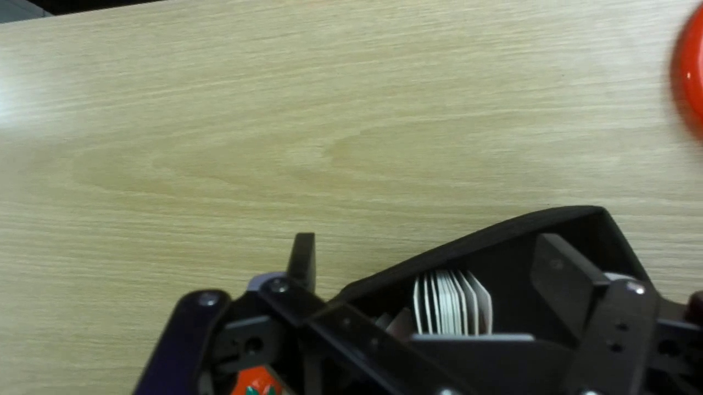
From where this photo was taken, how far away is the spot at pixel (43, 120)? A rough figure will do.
36 cm.
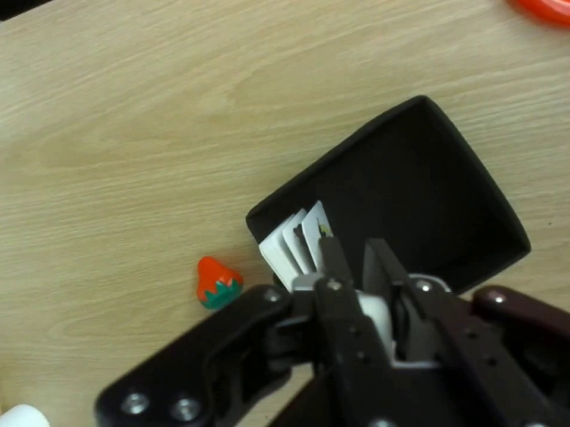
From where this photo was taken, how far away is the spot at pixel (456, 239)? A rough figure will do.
37 cm.
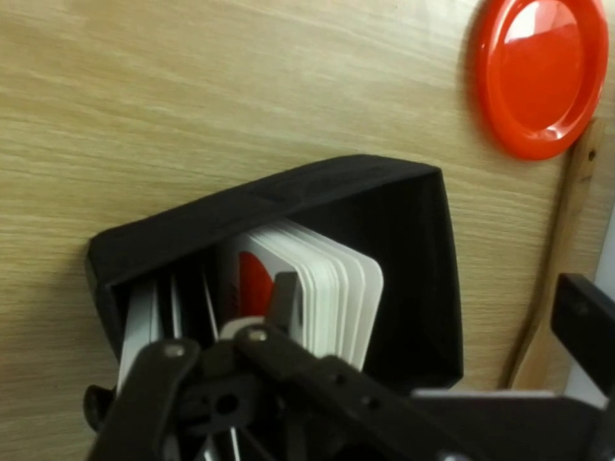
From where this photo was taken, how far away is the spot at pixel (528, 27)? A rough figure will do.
32 cm.
